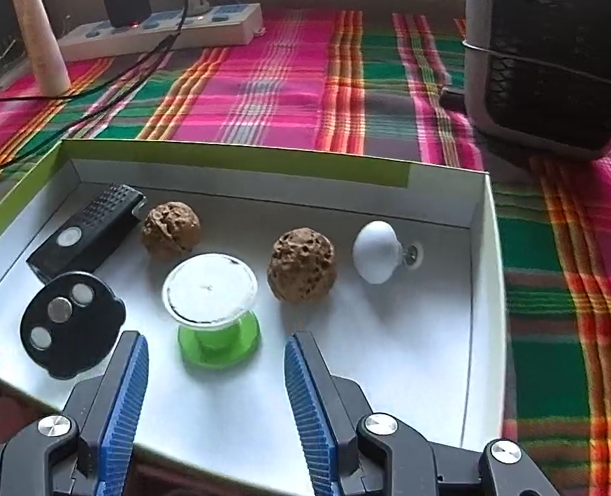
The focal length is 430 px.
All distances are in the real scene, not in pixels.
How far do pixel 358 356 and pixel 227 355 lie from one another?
51mm

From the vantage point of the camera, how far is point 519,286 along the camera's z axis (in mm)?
186

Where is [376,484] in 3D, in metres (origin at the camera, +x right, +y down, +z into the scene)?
(0.015, 0.043, 0.071)

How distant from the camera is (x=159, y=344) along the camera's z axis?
170 millimetres

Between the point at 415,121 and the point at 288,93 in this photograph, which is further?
the point at 288,93

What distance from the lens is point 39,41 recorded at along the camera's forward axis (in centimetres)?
31.7

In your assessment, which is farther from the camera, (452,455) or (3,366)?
(3,366)

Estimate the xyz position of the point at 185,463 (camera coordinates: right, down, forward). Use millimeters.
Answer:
(-30, 60, 104)

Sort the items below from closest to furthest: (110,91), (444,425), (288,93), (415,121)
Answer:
1. (444,425)
2. (415,121)
3. (288,93)
4. (110,91)

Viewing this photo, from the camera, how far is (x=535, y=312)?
17.6 cm

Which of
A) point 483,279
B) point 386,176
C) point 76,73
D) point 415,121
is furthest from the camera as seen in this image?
point 76,73

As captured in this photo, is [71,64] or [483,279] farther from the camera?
[71,64]

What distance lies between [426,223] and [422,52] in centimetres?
24.0

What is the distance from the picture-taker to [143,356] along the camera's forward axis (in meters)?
0.107

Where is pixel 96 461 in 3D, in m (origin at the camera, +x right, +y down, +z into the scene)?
(-0.037, 0.041, 0.066)

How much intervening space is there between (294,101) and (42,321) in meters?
0.229

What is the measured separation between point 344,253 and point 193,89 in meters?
0.210

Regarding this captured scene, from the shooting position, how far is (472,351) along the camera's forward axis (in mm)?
162

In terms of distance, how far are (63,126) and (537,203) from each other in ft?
1.171

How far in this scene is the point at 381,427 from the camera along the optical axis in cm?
8.2

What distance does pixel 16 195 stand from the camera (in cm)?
19.6

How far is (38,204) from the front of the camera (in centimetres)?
21.4
